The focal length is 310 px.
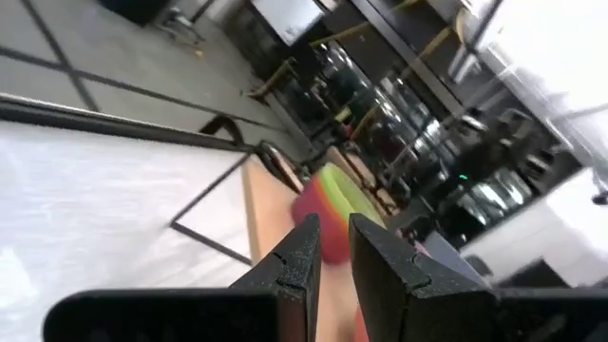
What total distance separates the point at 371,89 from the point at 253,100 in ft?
5.33

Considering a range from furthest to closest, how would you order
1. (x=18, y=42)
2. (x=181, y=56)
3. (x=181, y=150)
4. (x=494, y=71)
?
1. (x=494, y=71)
2. (x=181, y=56)
3. (x=18, y=42)
4. (x=181, y=150)

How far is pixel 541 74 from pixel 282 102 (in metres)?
3.16

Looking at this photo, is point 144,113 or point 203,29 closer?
point 144,113

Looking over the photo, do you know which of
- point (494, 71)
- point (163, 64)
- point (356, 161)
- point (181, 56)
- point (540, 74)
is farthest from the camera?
point (494, 71)

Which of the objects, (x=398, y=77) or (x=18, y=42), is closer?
(x=18, y=42)

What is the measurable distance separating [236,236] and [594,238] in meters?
4.53

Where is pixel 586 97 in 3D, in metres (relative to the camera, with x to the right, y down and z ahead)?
(2.966, -0.812, 3.238)

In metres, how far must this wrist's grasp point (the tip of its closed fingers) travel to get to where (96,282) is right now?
0.28

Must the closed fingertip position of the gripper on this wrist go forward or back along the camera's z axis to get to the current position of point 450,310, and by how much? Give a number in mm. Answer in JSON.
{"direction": "back", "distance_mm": 64}

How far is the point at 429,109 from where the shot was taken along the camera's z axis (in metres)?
4.12

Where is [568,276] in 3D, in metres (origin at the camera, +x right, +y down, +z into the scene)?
(2.970, 1.171, 3.464)

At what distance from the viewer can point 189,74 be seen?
10.238 feet

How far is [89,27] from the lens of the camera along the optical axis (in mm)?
2195

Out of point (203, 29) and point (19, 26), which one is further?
point (203, 29)

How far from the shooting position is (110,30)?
239.7 cm

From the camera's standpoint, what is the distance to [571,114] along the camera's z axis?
139.98 inches

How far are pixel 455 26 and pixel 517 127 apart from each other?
4296mm

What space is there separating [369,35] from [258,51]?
1556mm

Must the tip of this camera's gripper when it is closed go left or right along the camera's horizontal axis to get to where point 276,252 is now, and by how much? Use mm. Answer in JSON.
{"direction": "left", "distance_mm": 18}

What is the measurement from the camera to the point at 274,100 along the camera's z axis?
4334mm

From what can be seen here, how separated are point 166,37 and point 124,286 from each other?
11.881 ft

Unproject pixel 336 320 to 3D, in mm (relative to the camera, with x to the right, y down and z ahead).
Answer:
(27, 136, 284)

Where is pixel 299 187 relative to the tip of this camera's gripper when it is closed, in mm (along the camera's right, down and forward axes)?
(-32, 20, 775)

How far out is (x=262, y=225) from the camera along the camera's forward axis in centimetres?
29.7

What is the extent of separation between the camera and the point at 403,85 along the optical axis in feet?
13.59

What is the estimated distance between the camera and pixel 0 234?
0.825ft
